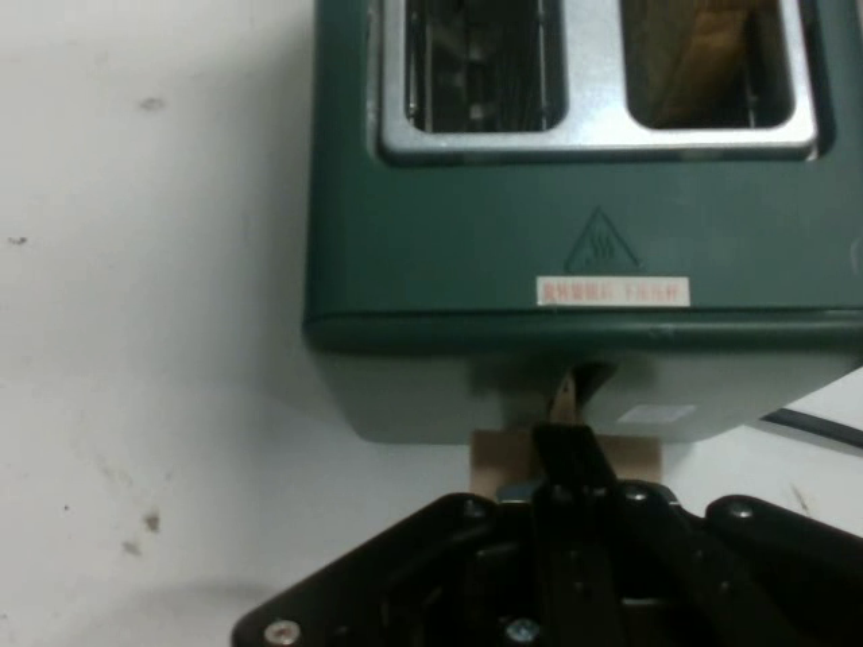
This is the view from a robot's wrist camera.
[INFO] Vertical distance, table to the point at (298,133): 0.0 centimeters
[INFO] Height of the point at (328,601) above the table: 20.1 centimeters
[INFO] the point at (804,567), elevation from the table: 18.5 centimeters
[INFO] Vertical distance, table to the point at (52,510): 0.0 centimeters
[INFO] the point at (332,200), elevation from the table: 16.0 centimeters
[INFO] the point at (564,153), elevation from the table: 16.4 centimeters
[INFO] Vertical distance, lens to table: 31.7 centimeters
